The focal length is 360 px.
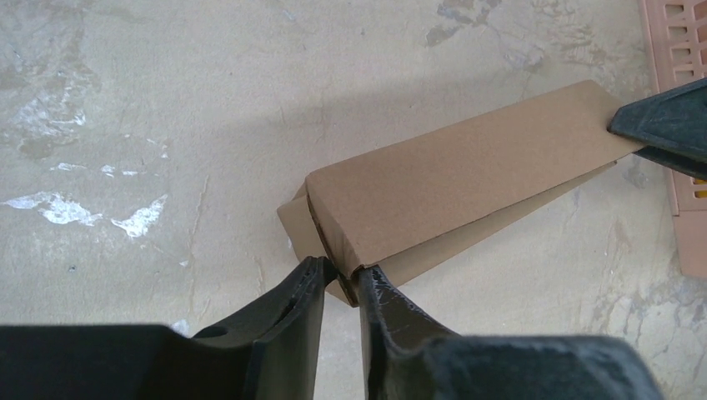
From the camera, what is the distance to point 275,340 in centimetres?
6.5

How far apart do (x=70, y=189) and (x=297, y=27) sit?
0.546 feet

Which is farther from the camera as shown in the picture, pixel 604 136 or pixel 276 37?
pixel 276 37

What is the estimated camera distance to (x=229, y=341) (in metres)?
0.063

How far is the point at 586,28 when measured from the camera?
13.25 inches

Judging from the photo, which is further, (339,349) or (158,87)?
(339,349)

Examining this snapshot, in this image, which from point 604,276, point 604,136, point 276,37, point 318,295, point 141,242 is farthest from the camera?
point 604,276

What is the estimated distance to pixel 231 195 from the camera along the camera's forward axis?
0.221m

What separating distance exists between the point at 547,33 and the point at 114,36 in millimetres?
335

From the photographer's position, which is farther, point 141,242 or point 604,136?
point 141,242

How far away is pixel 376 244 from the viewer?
0.415 ft

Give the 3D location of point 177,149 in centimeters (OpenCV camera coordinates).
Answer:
(-10.8, -3.2, 21.1)

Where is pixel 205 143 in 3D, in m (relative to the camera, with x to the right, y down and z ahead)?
(-0.093, -0.036, 0.217)

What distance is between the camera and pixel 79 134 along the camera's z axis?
0.195m

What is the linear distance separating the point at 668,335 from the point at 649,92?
247 millimetres

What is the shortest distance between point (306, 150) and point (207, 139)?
0.201 feet

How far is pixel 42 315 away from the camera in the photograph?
18.6cm

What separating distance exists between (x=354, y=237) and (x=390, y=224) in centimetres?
1.4

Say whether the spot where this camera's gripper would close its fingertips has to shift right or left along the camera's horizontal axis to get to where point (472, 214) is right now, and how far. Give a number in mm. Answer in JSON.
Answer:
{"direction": "right", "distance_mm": 51}

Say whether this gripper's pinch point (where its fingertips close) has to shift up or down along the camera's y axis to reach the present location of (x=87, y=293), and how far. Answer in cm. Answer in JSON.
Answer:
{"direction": "down", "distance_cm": 2.4}

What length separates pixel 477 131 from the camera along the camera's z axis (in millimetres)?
166

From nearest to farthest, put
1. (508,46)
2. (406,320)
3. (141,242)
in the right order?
(406,320) < (141,242) < (508,46)

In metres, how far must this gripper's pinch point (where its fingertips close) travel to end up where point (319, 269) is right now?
0.027

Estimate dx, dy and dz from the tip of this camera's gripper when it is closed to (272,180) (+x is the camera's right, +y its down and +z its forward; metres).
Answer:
(-0.048, -0.040, 0.081)

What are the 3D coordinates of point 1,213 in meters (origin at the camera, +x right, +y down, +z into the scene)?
(-0.183, 0.005, 0.182)

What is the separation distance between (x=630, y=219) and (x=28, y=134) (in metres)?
0.469

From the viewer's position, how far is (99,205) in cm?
19.7
